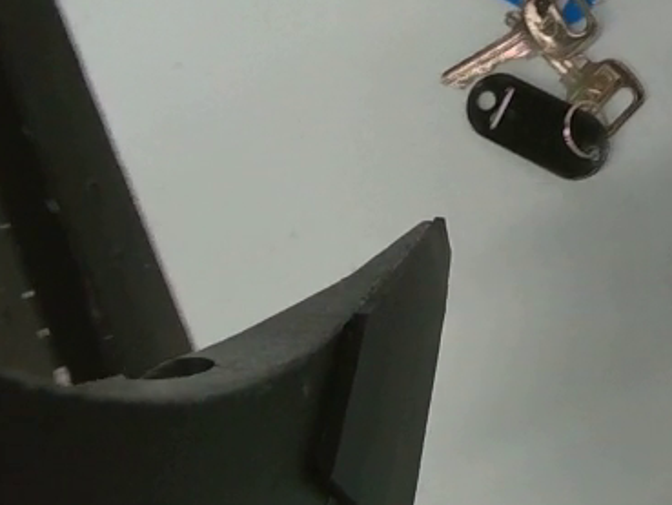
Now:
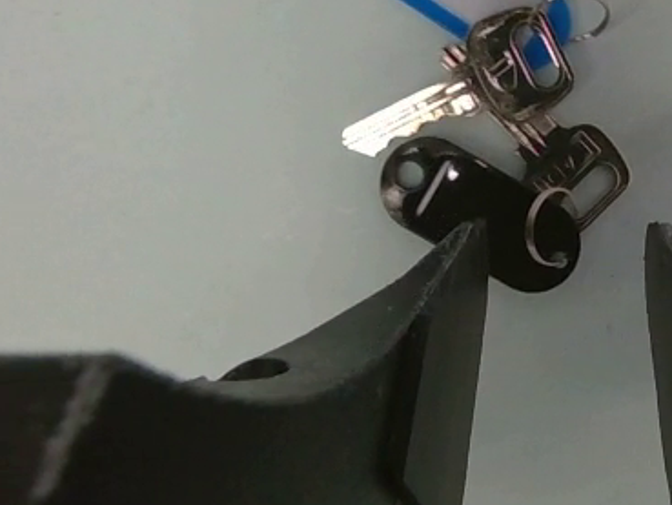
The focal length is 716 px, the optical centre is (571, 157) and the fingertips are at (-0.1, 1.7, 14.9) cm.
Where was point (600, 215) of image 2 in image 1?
[624, 123]
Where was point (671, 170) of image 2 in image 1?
out of view
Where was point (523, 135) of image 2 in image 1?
[564, 69]
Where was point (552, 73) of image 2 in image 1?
[583, 25]
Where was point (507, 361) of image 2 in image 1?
[558, 233]
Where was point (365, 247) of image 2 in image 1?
[457, 153]
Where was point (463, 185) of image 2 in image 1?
[524, 105]
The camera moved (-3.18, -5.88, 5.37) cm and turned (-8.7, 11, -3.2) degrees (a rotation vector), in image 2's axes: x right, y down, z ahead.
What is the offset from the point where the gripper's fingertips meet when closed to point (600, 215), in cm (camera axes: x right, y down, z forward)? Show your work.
In image 1: (624, 123)
Lens distortion: small
Without the rotation = (624, 123) rotated by (8.7, -11, 3.2) degrees = (491, 11)
Disparity in y = 11 - 215 = -204 px
Pixels from centre = 11 - 157 = -146 px
Depth = (focal length * move down - pixels from centre * move ahead) / disparity = (716 * (-5.88) - (-146) * 5.37) / (-204) = (-4210.08 - (-784.02)) / (-204) = -3426.06 / (-204) = 16.8 cm
Right of the camera = (x - centre x) * depth / focal length = (600 - 571) * 16.8 / 716 = 0.7 cm
Down from the camera = (y - centre y) * depth / focal length = (215 - 157) * 16.8 / 716 = 1.4 cm
Offset = (right, down, depth) - fingertips = (0.7, 1.4, 16.8) - (-0.1, 1.7, 14.9) = (0.8, -0.3, 1.9) cm
Between the fingers? maybe
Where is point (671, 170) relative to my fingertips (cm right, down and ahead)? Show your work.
In image 1: out of view, so can't triangulate
Depth by eye ~ 17.3 cm
Right of the camera = (x - centre x) * depth / focal length = (671 - 571) * 17.3 / 716 = 2.4 cm
Down from the camera = (y - centre y) * depth / focal length = (170 - 157) * 17.3 / 716 = 0.3 cm
Offset = (right, down, depth) - fingertips = (2.4, 0.3, 17.3) - (-0.1, 1.7, 14.9) = (2.5, -1.4, 2.4) cm
Between the fingers? no
